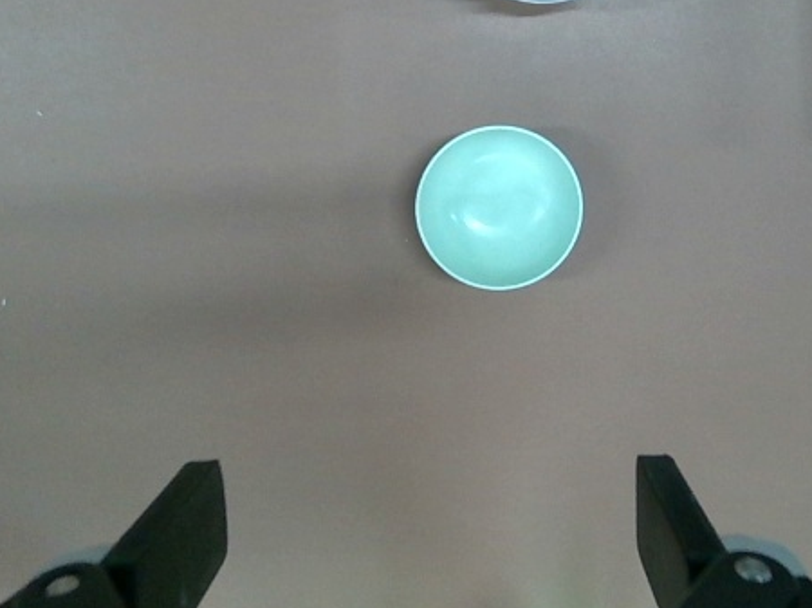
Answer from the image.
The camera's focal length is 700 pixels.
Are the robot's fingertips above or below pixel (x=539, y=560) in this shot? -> The robot's fingertips appear above pixel (x=539, y=560) in the shot.
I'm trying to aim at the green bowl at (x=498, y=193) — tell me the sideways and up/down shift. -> I'd say 0.034 m to the right and 0.027 m up.
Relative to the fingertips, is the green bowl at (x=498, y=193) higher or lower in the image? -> In the image, the green bowl at (x=498, y=193) appears higher than the fingertips.
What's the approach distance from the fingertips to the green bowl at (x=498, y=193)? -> The green bowl at (x=498, y=193) is 0.447 m ahead.
